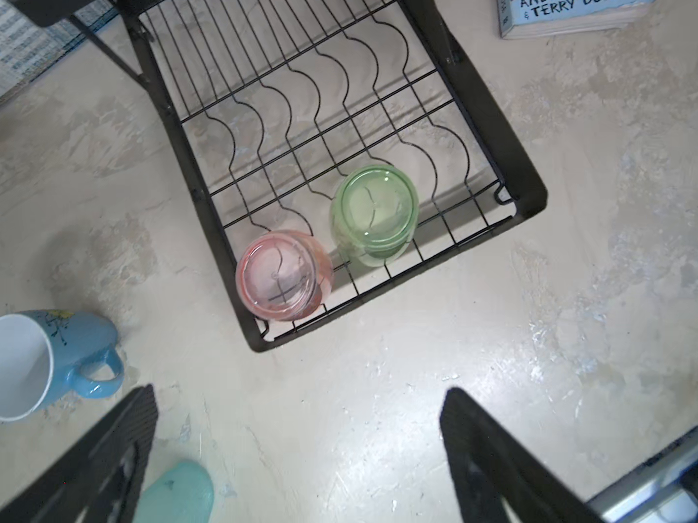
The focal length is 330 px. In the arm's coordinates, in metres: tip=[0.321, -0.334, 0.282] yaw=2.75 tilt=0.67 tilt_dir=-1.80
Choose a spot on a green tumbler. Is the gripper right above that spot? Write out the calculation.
Green tumbler: pixel (374, 212)
Spot straight below the gripper: (329, 320)
Gap right in the image ≈ 0.039 m
Gap up in the image ≈ 0.083 m
Image right, in the arm's axes = (cos(yaw), sin(yaw)) = (cos(2.75), sin(2.75)) = (-0.924, 0.382)
Image up, in the arm's axes = (-sin(yaw), cos(yaw)) = (-0.382, -0.924)
Move = gap right × image right + gap up × image up = 0.039 × (-0.924, 0.382) + 0.083 × (-0.382, -0.924) = (-0.068, -0.062) m
Goal = tip + move = (0.321, -0.334) + (-0.068, -0.062) = (0.253, -0.396) m
Distance to move = √((-0.068)² + (-0.062)²) = 0.092 m
Lined up (within 0.02 m)? 0.092 ≥ 0.02, so no
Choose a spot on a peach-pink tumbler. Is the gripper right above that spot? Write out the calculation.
Peach-pink tumbler: pixel (281, 274)
Spot straight below the gripper: (329, 320)
Gap right in the image ≈ -0.033 m
Gap up in the image ≈ 0.040 m
Image right, in the arm's axes = (cos(yaw), sin(yaw)) = (cos(2.75), sin(2.75)) = (-0.924, 0.382)
Image up, in the arm's axes = (-sin(yaw), cos(yaw)) = (-0.382, -0.924)
Move = gap right × image right + gap up × image up = -0.033 × (-0.924, 0.382) + 0.040 × (-0.382, -0.924) = (0.015, -0.050) m
Goal = tip + move = (0.321, -0.334) + (0.015, -0.050) = (0.336, -0.384) m
Distance to move = √(0.015² + (-0.050)²) = 0.052 m
Lined up (within 0.02 m)? 0.052 ≥ 0.02, so no
